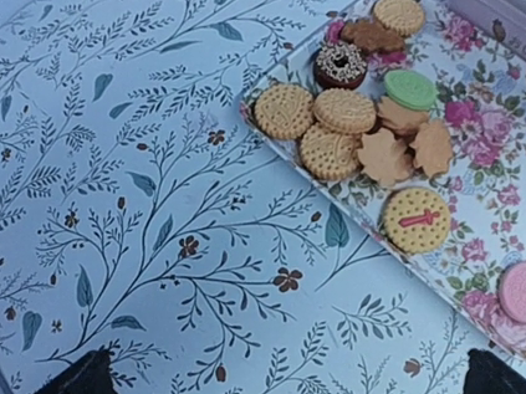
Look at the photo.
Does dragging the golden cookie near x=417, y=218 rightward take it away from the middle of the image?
Yes.
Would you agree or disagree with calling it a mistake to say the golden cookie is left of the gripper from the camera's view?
Agree.
